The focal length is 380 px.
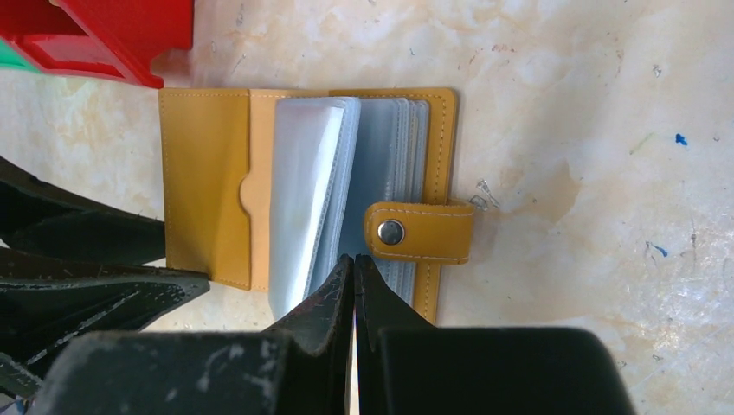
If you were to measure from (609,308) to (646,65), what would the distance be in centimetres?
7.8

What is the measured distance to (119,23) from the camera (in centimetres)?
17.6

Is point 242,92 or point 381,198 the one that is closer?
point 381,198

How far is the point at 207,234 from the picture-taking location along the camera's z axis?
205mm

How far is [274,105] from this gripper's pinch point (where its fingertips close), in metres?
0.078

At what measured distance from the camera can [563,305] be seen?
132mm

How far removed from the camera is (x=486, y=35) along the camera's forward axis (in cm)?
13.5

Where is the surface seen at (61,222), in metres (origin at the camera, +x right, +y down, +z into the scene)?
(-0.151, 0.006, 0.183)

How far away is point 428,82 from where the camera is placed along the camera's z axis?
148 mm

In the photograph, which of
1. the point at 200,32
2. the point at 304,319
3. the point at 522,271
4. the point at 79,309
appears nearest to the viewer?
the point at 304,319

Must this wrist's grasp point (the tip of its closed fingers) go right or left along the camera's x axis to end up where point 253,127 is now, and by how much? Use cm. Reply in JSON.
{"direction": "left", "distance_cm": 5.2}

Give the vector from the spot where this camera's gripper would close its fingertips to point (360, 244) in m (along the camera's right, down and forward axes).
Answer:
(0.001, -0.007, 0.003)

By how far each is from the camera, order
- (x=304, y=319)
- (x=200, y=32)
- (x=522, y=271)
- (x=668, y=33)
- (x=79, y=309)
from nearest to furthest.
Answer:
1. (x=304, y=319)
2. (x=668, y=33)
3. (x=522, y=271)
4. (x=79, y=309)
5. (x=200, y=32)

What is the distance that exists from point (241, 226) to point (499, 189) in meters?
0.130

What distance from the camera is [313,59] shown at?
0.174 m

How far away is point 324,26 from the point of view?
0.169 metres

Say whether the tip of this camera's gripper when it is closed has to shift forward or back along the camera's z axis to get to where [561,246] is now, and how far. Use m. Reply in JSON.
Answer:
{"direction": "back", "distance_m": 0.019}

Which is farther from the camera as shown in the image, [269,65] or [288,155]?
[269,65]

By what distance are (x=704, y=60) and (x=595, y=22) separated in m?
0.031

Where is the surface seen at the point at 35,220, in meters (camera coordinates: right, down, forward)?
(-0.159, 0.005, 0.177)

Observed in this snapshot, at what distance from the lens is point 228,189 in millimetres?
194

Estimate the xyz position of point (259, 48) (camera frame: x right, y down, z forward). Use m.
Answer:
(-0.055, -0.082, 0.190)

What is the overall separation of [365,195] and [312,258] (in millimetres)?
35

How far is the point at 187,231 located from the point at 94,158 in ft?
0.476

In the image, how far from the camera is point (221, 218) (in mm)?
200

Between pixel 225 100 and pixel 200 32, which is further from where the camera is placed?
pixel 200 32

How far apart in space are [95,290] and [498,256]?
0.577 feet
